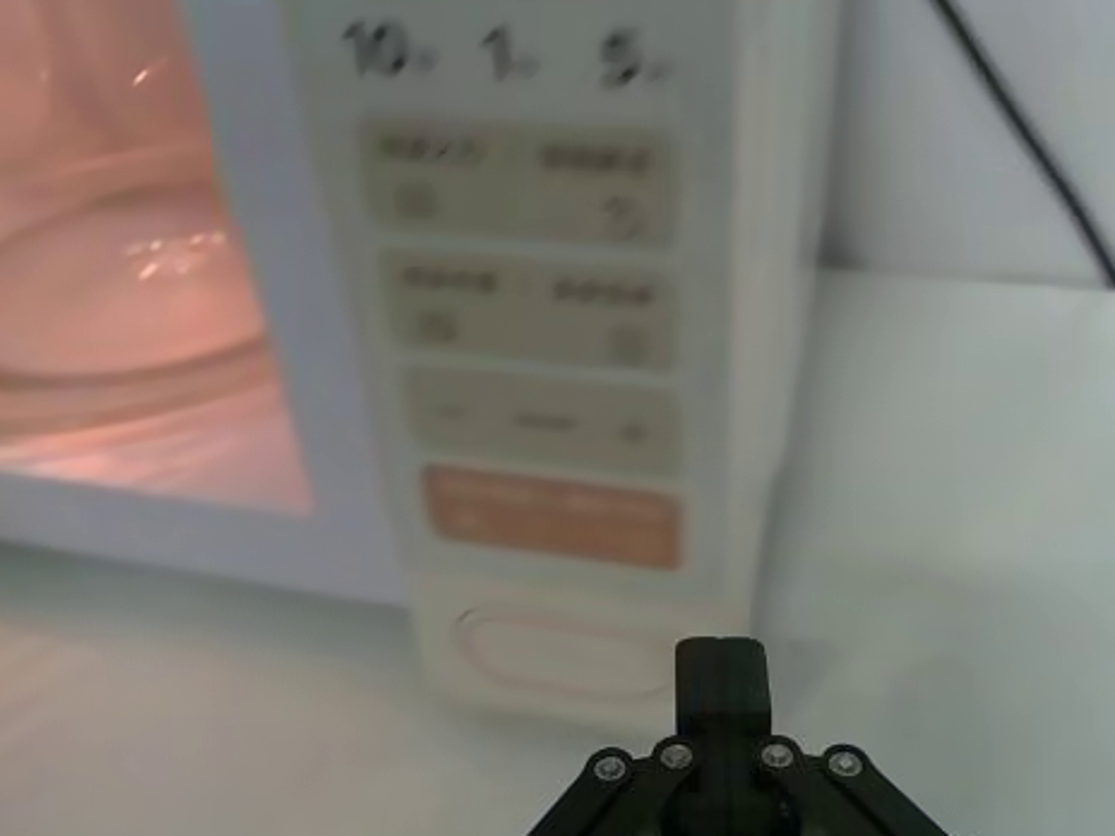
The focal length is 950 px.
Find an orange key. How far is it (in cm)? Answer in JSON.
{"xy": [556, 515], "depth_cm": 20.8}
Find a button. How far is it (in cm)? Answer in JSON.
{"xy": [565, 647], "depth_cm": 23.1}
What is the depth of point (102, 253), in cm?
39.3
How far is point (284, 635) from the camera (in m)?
0.295
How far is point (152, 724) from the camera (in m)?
0.268
